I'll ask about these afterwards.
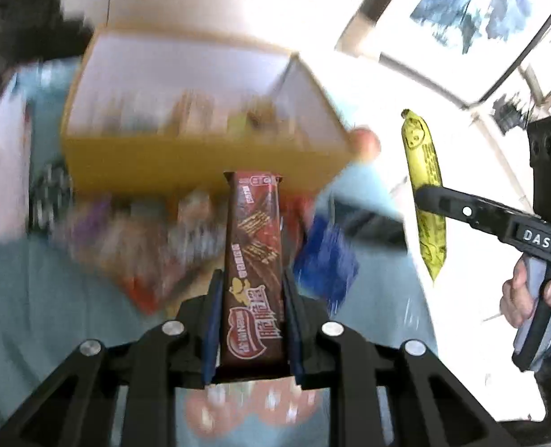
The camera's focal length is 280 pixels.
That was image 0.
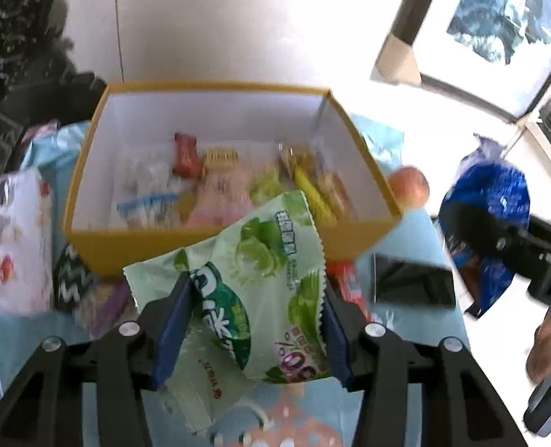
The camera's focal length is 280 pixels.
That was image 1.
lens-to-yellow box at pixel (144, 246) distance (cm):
20.9
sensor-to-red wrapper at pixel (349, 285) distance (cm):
32.6
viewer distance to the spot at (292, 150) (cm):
41.3
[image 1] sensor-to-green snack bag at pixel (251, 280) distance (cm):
10.8
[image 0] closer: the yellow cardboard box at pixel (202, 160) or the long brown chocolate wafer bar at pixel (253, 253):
long brown chocolate wafer bar
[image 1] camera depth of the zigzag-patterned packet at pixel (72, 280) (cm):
25.3
